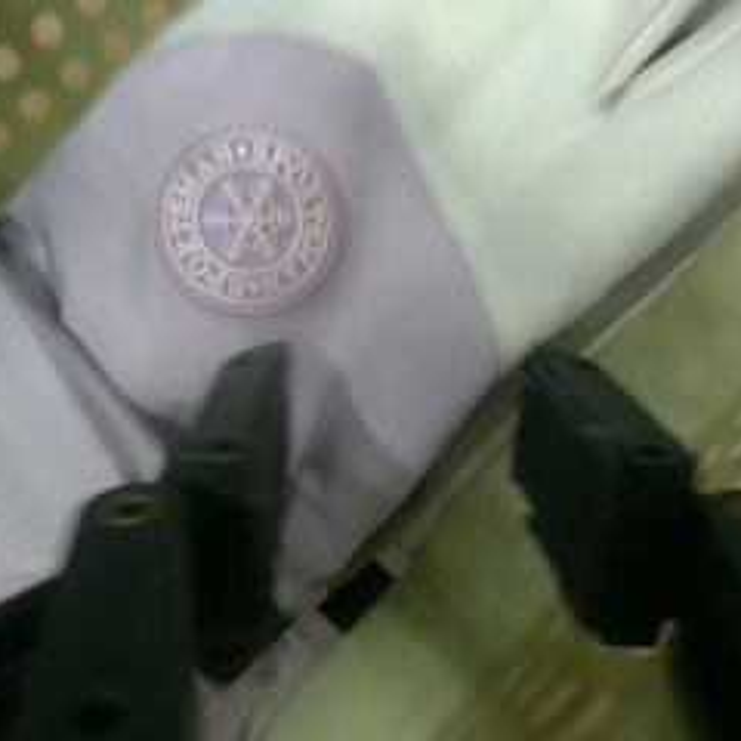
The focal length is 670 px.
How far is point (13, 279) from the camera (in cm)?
9.5
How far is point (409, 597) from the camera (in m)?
0.153
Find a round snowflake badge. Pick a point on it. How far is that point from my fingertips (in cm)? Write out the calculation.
Where the fingertips would meet: pixel (391, 409), depth ~ 11.2 cm
Round snowflake badge: pixel (251, 208), depth ~ 9.2 cm
Ahead = object depth - fingertip depth = 9.2 - 11.2 = -2.0 cm
Right of the fingertips ~ -2.1 cm
Down from the fingertips ~ -2.9 cm
Straight-line distance = sqrt(ahead**2 + right**2 + down**2) = sqrt((-2.0)**2 + (-2.1)**2 + (-2.9)**2) = 4.1 cm
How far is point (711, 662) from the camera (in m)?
0.061
